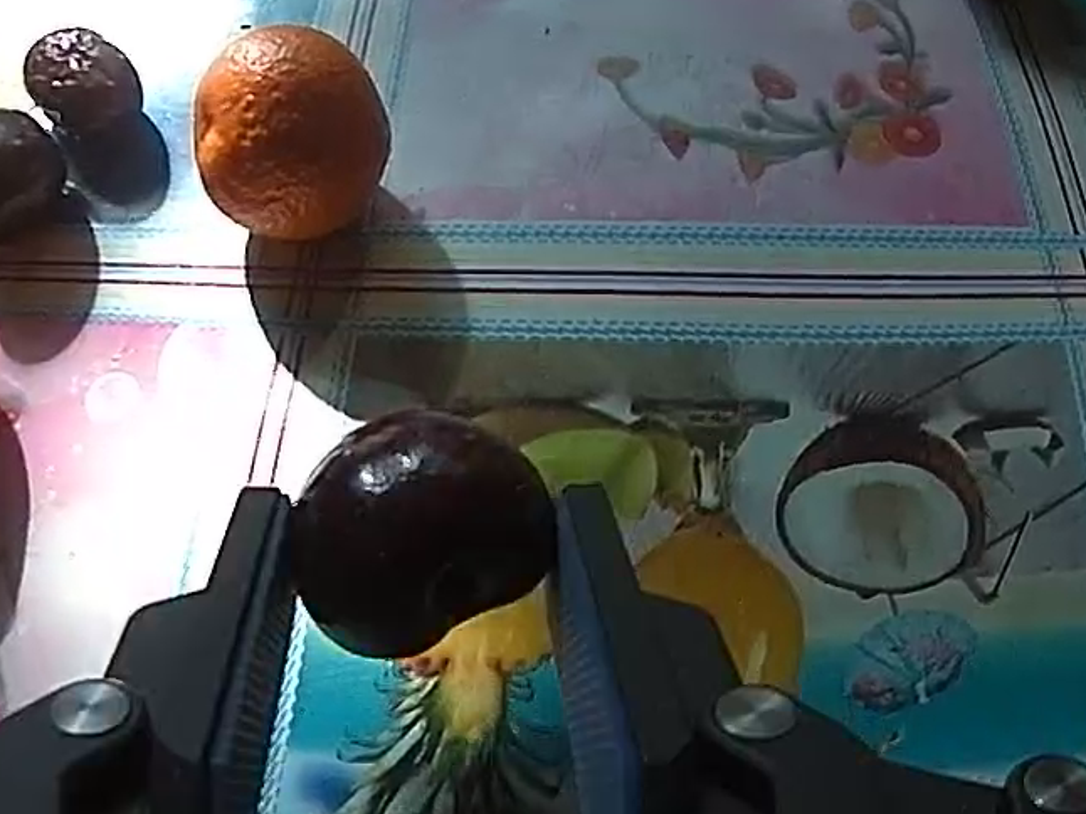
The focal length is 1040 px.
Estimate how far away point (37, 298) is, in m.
0.19
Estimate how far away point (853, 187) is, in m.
0.18
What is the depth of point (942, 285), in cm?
16.2
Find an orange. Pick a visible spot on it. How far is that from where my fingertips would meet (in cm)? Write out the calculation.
Where the fingertips would meet: pixel (422, 544), depth ≈ 12.9 cm
Orange: pixel (289, 126), depth ≈ 16.3 cm
Ahead = object depth − fingertip depth = 16.3 − 12.9 = 3.4 cm
Right of the fingertips ≈ -2.1 cm
Down from the fingertips ≈ -5.8 cm
Straight-line distance = √(ahead² + right² + down²) = √(3.4² + (-2.1)² + (-5.8)²) = 7.0 cm
